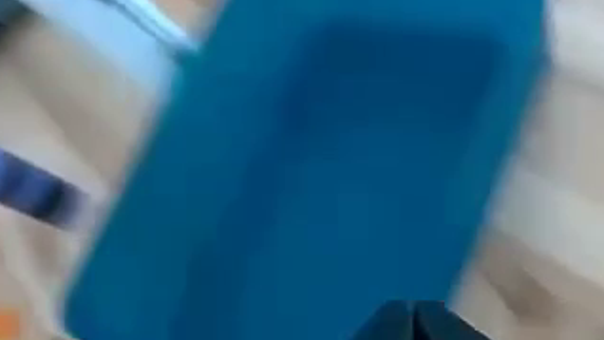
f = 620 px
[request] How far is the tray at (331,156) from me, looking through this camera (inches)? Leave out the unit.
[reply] 14.6
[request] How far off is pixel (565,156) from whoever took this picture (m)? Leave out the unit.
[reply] 0.298
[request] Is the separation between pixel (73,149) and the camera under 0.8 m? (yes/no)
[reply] Yes
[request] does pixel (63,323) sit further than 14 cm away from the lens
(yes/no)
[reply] Yes
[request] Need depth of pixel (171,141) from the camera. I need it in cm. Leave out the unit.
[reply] 36.5
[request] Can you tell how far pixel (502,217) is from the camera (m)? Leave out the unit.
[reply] 0.301
